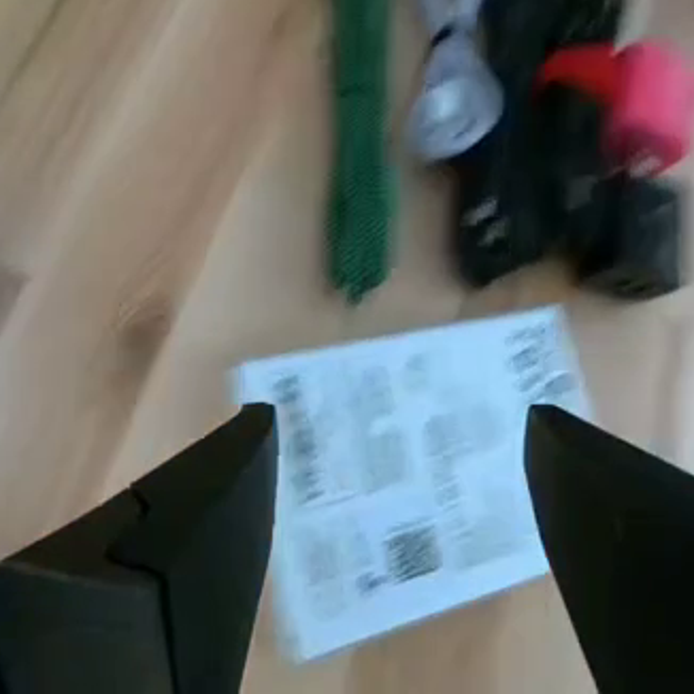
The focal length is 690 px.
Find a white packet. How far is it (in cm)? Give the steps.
Pixel: (414, 471)
Edges: (399, 333), (450, 609)
Span in the image = sqrt((450 - 399)**2 + (609 - 333)**2) = 281 px
True span ~ 8.5 cm
Depth = focal length * true span / span in the image = 690 * 8.5 / 281 = 20.9 cm
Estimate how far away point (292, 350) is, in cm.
22.4
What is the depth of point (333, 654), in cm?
20.7
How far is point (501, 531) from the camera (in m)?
0.215
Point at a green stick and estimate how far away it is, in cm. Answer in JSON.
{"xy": [360, 109], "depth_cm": 23.5}
